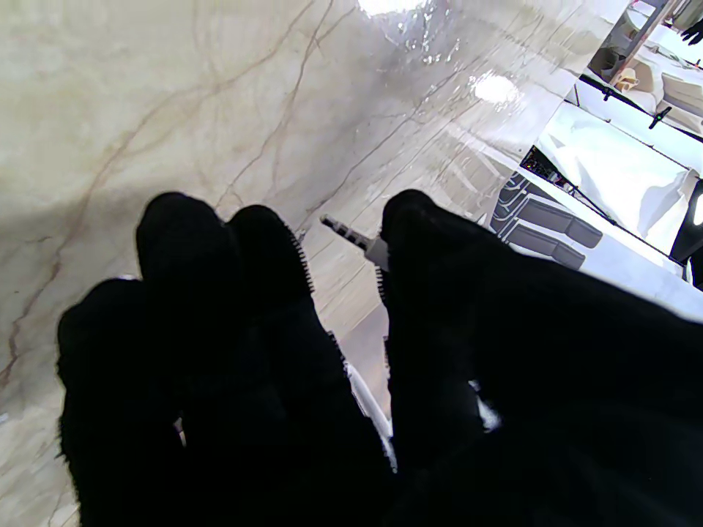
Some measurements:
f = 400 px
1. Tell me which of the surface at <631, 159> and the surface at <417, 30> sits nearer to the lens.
surface at <417, 30>
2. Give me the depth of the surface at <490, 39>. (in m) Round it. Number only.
0.30
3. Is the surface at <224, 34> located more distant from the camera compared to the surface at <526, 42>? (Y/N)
N
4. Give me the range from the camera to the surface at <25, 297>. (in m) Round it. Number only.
0.12
